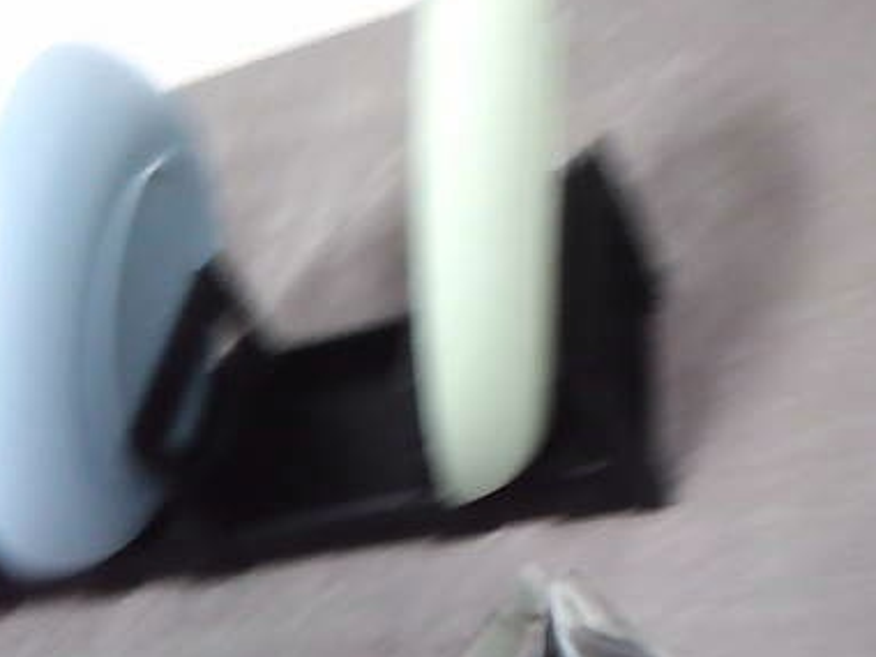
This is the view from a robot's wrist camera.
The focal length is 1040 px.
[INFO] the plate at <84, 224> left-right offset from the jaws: Left by 14.0 centimetres
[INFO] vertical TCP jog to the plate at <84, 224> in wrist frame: Up by 1.0 centimetres
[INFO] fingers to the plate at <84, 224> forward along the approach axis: 19.8 centimetres
